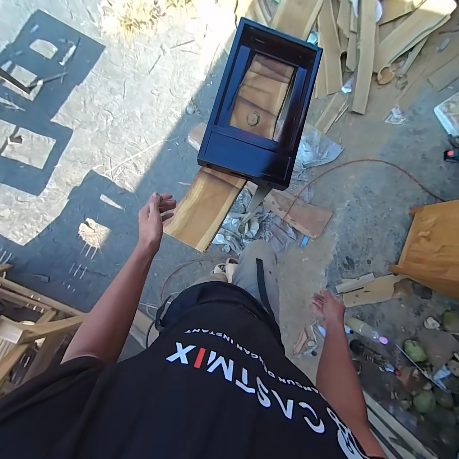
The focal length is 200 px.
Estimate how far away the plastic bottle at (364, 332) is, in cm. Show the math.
Edges: (345, 320), (388, 341)
Physical span ≈ 29.6 cm
Apparent span = √((388 − 345)² + (341 − 320)²) = 48 px
Depth = focal length × physical span ÷ apparent span = 200 × 29.6 ÷ 48 = 123.3 cm
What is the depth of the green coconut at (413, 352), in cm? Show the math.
Edges: (406, 339), (423, 362)
Physical span ≈ 18.7 cm
Apparent span = √((423 − 406)² + (362 − 339)²) = 29 px
Depth = focal length × physical span ÷ apparent span = 200 × 18.7 ÷ 29 = 129.0 cm
